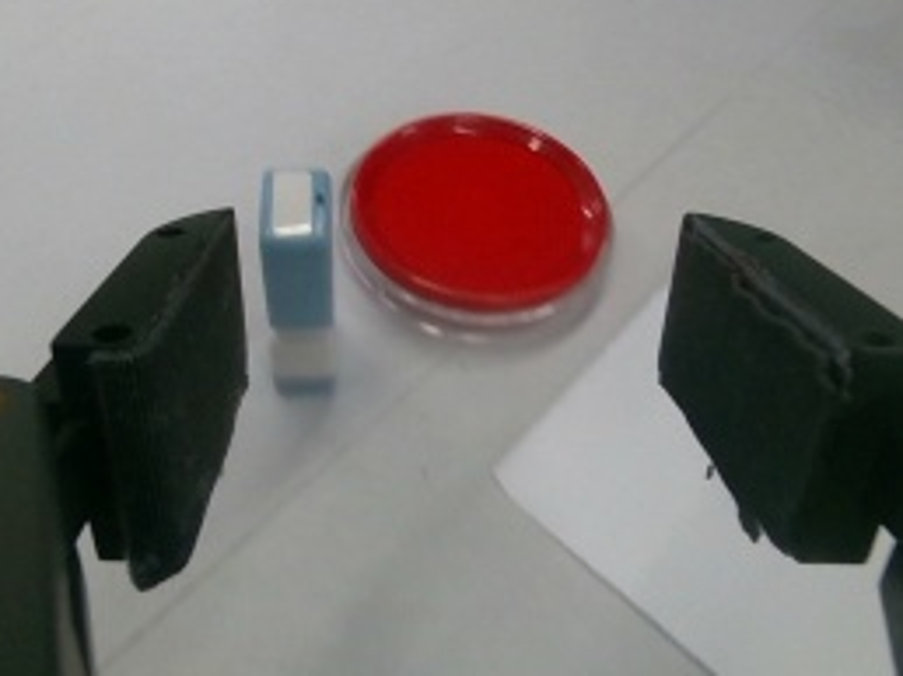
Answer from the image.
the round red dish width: 7.6 cm
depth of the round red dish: 22.0 cm
